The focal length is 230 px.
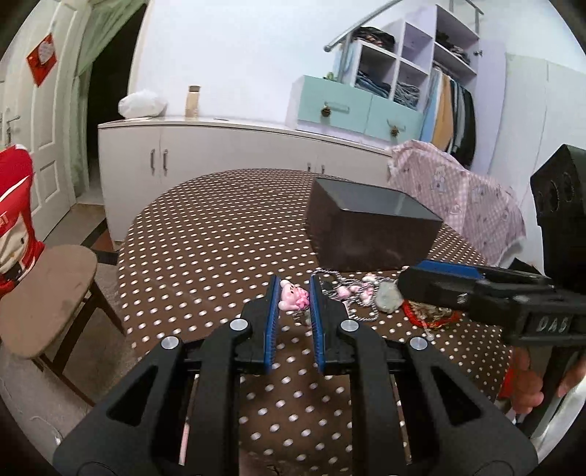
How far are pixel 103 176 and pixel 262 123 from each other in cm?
92.7

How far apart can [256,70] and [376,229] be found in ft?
4.549

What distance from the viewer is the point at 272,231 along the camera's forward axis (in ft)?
0.872

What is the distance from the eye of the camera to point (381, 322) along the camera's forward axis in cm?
16.6

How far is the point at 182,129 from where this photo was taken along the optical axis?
856mm

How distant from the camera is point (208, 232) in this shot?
0.780 ft

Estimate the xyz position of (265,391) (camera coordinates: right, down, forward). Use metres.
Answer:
(-0.016, 0.094, 0.103)

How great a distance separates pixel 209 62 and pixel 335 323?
5.077ft

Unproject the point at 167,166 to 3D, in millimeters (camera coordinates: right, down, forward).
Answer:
(-592, -283, 918)

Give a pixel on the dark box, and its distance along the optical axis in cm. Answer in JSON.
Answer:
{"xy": [369, 227], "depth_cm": 19.9}

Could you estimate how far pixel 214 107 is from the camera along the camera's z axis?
1222mm

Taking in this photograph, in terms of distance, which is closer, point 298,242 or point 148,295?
point 148,295

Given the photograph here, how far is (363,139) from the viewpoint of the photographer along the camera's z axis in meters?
1.114

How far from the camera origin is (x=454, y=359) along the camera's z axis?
0.130 m

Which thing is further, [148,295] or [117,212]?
[117,212]

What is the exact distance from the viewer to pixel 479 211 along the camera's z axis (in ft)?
2.478

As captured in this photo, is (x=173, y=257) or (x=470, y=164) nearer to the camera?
(x=173, y=257)

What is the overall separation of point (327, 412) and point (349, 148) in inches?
42.49
